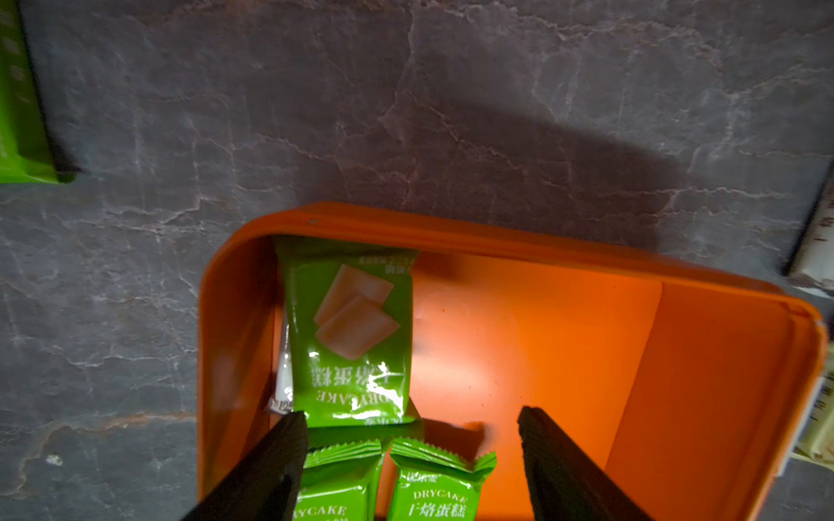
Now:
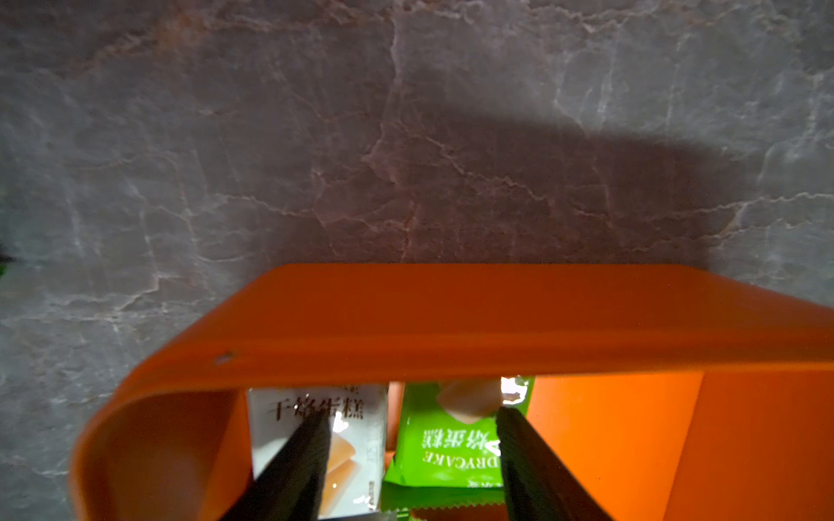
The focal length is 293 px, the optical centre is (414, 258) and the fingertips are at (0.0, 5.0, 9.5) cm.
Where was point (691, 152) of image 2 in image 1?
[637, 143]
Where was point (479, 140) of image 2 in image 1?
[471, 115]
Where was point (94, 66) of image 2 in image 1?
[172, 18]
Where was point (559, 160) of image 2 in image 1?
[533, 138]
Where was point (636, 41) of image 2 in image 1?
[597, 51]
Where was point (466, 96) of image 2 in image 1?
[464, 78]
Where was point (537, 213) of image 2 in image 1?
[514, 179]
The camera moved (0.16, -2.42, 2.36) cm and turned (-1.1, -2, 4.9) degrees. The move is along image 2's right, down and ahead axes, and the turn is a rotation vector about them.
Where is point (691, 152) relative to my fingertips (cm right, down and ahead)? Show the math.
In image 1: (637, 143)
Lens distortion: small
Without the rotation = (637, 143) rotated by (1.1, 2, -4.9) degrees = (644, 113)
Shift in x = 644 - 691 = -47 px
Pixels from centre = 644 - 414 = 230 px
Depth = (focal length × move right - pixels from centre × move ahead) / shift = (293 × 0.16 - 230 × 2.36) / (-47) = (46.88 - 542.8) / (-47) = -495.92 / (-47) = 10.6 cm
Right of the camera ≈ 10.1 cm
Down from the camera ≈ -3.6 cm
From the fingertips = (right, down, depth) - fingertips = (10.1, -3.6, 10.6) - (0.0, 5.0, 9.5) = (10.1, -8.6, 1.1) cm
Between the fingers? no
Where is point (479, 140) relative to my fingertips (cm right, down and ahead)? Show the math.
In image 1: (471, 115)
Lens distortion: small, but non-square pixels can throw off triangulation
Depth by eye ≈ 9.8 cm
Right of the camera ≈ 2.2 cm
Down from the camera ≈ -3.7 cm
From the fingertips = (right, down, depth) - fingertips = (2.2, -3.7, 9.8) - (0.0, 5.0, 9.5) = (2.2, -8.7, 0.3) cm
Between the fingers? no
